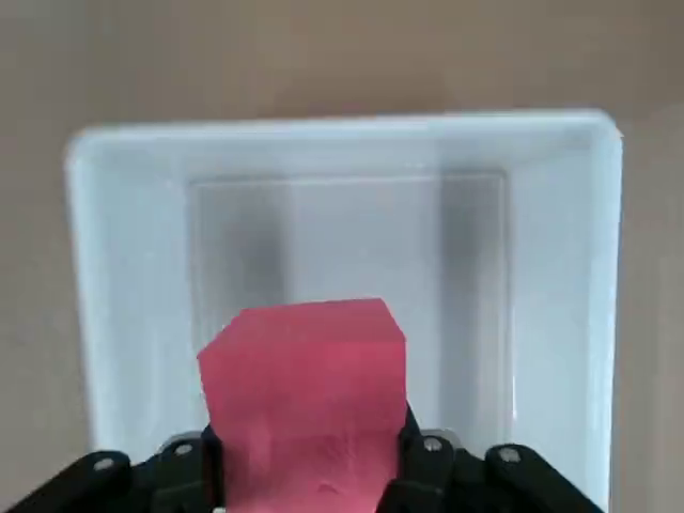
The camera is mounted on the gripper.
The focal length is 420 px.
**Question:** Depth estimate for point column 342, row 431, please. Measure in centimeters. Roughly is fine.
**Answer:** Point column 342, row 431 appears at a camera distance of 12 cm.

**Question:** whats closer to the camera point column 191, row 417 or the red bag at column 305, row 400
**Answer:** Comparing point column 191, row 417 with the red bag at column 305, row 400, the nearer to the camera is the red bag at column 305, row 400.

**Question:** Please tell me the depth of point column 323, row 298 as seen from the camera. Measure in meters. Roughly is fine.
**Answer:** Point column 323, row 298 appears at a camera distance of 0.28 m.

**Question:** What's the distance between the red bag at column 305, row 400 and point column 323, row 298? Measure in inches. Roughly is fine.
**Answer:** distance from the red bag at column 305, row 400 to point column 323, row 298 is roughly 7 in

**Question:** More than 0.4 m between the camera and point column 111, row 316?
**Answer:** no

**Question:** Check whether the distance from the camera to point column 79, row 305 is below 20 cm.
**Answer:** no

